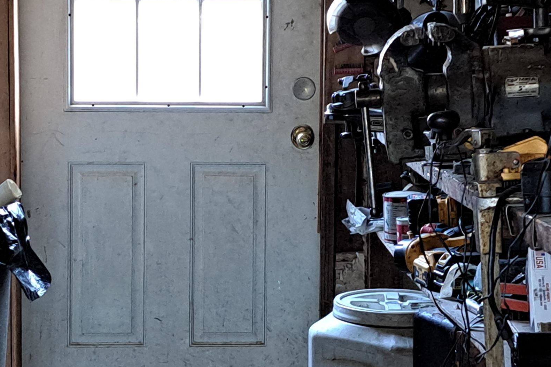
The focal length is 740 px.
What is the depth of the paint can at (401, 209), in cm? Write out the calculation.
Endpoints: (417, 191), (385, 239)
Real span ~ 15.0 cm
Span in pixels = sqrt((417 - 385)**2 + (239 - 191)**2) = 58 px
Depth = focal length * real span / span in pixels = 740 * 15.0 / 58 = 191.4 cm
